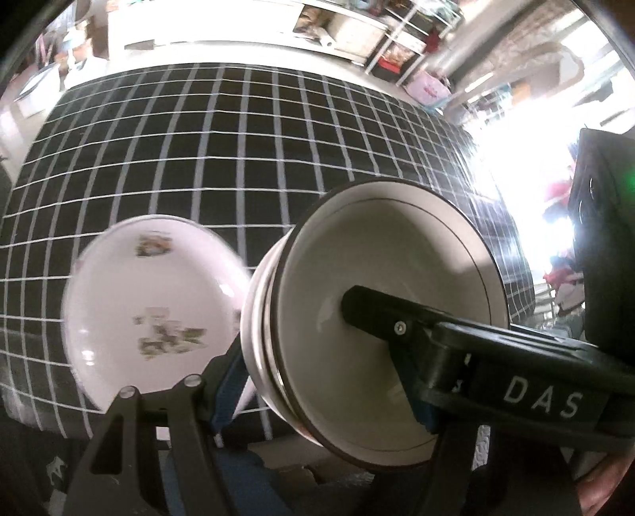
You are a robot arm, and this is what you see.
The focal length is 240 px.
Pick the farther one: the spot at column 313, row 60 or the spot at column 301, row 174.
spot at column 313, row 60
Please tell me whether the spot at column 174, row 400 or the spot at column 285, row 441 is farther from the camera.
spot at column 285, row 441
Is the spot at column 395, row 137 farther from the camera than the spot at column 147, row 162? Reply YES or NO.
YES.
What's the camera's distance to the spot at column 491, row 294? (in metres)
0.118
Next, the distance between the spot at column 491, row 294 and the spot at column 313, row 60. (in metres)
1.569
